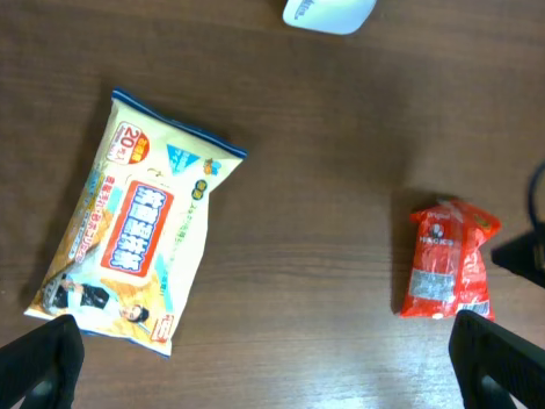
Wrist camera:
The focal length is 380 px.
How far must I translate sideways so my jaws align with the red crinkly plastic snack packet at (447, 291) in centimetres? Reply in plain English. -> Estimate: 20.0 centimeters to the right.
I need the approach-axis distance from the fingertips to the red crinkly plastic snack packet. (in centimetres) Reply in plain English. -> The red crinkly plastic snack packet is 26.2 centimeters ahead.
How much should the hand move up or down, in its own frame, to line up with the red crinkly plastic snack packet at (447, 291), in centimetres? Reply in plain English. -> The up/down move of the end effector in its own frame that lines it up with the red crinkly plastic snack packet at (447, 291) is 20.2 centimeters down.
